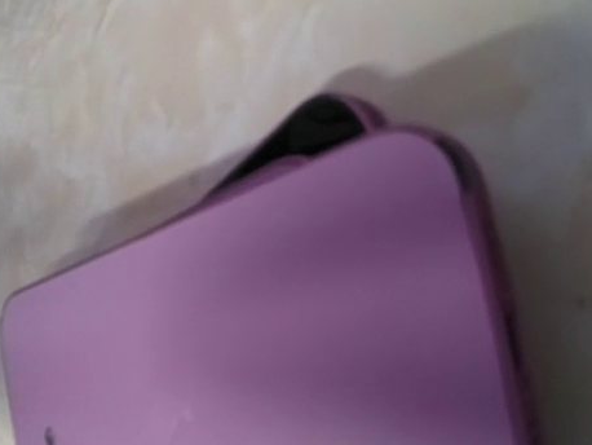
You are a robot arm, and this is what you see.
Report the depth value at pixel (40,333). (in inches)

6.4 inches

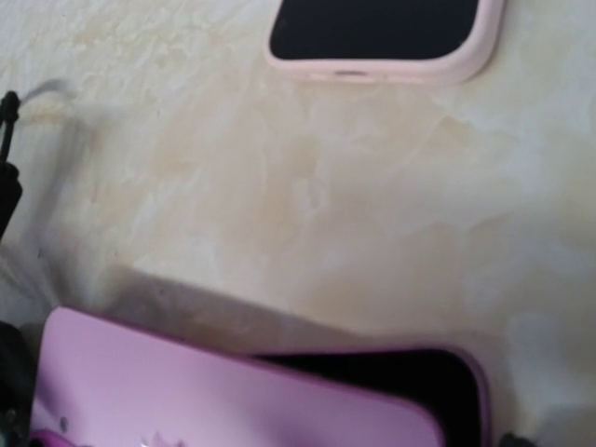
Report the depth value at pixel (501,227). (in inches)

4.3 inches

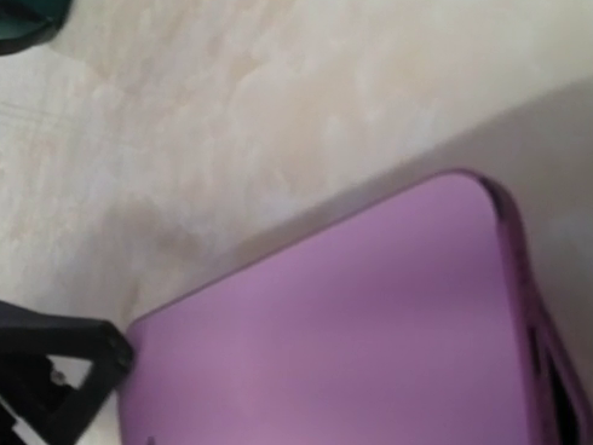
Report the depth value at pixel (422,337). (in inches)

4.2 inches

